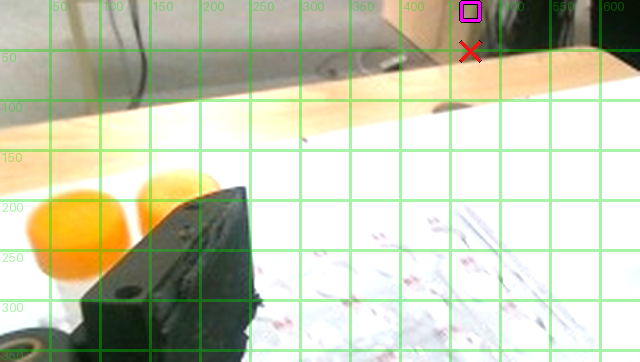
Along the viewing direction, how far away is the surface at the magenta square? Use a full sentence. Relative to the camera, the surface at the magenta square sits at a depth of 1.79 m.
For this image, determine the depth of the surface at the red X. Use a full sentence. The surface at the red X is at a depth of 1.87 m.
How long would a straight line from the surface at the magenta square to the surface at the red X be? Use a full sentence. The estimated distance from the surface at the red X to the surface at the magenta square is 0.13 m.
